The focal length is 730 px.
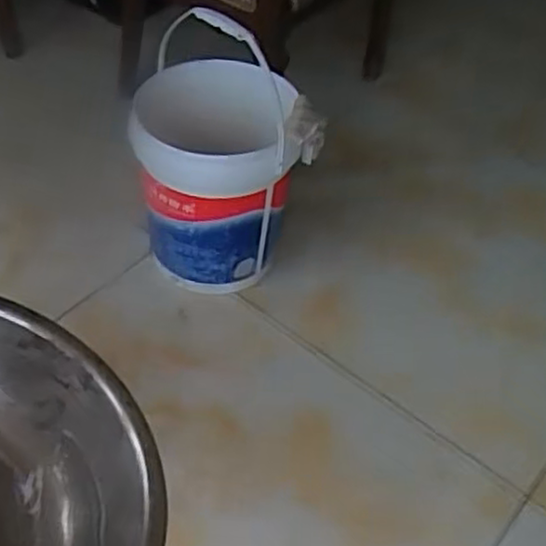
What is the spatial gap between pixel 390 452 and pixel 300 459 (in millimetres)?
141

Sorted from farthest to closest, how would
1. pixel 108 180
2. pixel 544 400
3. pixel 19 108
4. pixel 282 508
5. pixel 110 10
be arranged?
pixel 110 10 > pixel 19 108 > pixel 108 180 > pixel 544 400 > pixel 282 508

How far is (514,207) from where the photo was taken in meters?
1.706

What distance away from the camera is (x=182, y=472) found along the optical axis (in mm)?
1158

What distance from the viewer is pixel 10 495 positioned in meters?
0.685

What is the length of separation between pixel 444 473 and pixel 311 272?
1.524ft

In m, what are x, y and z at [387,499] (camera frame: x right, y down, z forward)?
(0.169, 0.340, 1.148)

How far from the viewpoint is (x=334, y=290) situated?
1.433 m

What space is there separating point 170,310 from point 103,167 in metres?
0.359

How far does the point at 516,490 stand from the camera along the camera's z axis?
1.167 metres

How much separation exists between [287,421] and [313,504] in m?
0.137

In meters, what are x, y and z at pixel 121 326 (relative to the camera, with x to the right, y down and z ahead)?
(-0.293, 0.102, 1.384)

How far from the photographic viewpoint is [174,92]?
1367 mm

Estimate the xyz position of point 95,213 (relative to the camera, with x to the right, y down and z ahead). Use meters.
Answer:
(-0.370, -0.124, 1.476)

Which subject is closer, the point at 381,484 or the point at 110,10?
the point at 381,484

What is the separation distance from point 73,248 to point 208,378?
0.411 meters

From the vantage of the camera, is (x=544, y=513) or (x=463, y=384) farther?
(x=463, y=384)

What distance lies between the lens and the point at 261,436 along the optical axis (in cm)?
120.1

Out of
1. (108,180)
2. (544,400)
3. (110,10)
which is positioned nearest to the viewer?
(544,400)

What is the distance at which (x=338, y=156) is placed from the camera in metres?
1.755

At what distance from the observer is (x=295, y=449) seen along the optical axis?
3.886 feet

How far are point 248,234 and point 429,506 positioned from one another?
531mm

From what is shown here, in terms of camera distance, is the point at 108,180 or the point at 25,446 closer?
the point at 25,446
